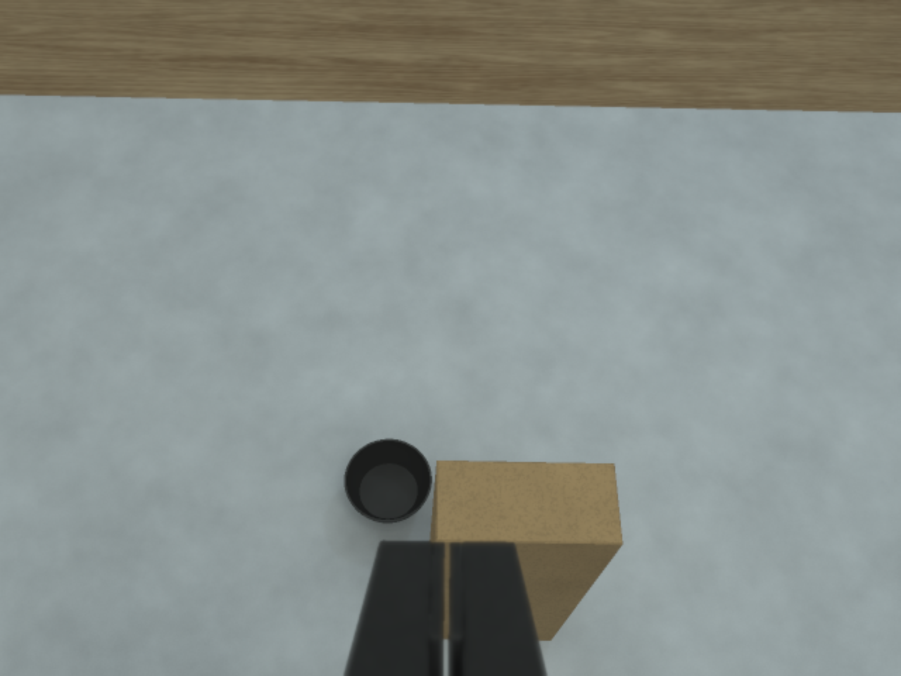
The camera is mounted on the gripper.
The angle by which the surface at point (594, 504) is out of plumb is 90°.
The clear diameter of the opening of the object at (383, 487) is 5.8 centimeters.
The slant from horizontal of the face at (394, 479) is 0°.
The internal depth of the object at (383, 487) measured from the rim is 2.2 centimeters.
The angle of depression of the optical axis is 59°.
